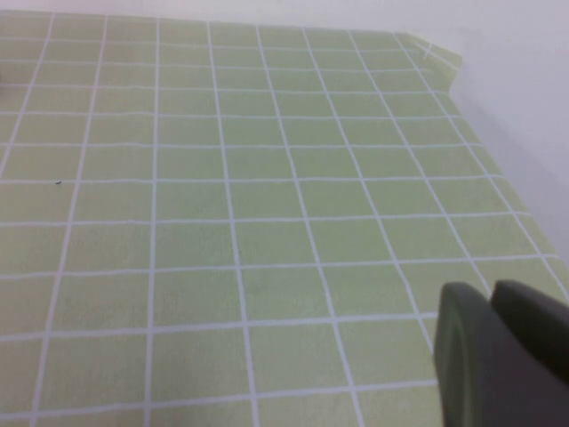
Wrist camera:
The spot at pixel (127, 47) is zero centimetres above the tabletop.
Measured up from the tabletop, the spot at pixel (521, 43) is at two centimetres.
